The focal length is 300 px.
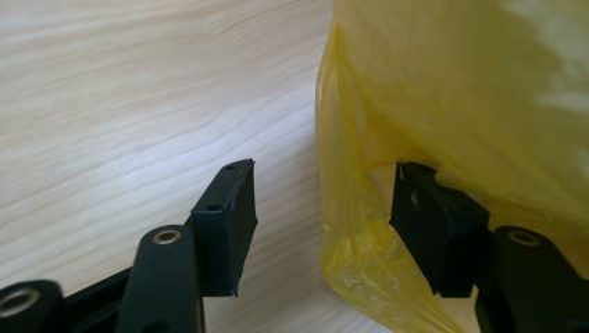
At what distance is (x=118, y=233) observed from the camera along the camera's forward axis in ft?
0.440

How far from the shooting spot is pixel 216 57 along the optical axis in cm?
16.4

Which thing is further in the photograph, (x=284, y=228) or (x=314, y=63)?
(x=314, y=63)

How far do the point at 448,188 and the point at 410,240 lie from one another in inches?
0.76

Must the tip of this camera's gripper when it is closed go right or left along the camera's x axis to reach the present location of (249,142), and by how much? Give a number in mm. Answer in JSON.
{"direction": "left", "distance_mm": 33}

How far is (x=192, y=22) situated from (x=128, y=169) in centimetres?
8.9

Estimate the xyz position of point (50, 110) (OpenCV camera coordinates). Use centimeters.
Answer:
(-12.0, -2.8, 14.7)

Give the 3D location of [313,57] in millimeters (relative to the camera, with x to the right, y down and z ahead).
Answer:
(10, -62, 169)

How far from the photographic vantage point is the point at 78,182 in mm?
139

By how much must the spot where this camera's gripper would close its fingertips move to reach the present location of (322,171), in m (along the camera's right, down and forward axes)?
(0.004, -0.006, 0.033)

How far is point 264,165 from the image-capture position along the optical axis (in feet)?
0.491

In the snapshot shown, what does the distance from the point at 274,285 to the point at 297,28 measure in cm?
14.0

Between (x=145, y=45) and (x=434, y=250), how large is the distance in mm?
169

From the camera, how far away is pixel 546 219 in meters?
0.070

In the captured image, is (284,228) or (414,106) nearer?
(414,106)

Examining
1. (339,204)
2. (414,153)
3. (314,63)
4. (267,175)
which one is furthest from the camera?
(314,63)

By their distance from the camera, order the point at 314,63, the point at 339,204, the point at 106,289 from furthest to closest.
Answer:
the point at 314,63
the point at 339,204
the point at 106,289

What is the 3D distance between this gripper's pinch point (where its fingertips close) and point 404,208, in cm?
3.2

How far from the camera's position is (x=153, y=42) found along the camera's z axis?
0.163 m

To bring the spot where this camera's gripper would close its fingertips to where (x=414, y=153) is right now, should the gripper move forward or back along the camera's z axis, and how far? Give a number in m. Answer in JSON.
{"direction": "back", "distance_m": 0.018}

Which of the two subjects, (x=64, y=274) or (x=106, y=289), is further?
(x=64, y=274)

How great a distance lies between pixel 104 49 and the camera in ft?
0.523

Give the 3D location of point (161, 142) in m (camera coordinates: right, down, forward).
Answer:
(-0.066, -0.012, 0.148)

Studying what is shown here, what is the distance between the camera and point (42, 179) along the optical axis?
13.8 cm

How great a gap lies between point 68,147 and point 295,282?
0.124m

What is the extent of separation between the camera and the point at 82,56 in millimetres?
157
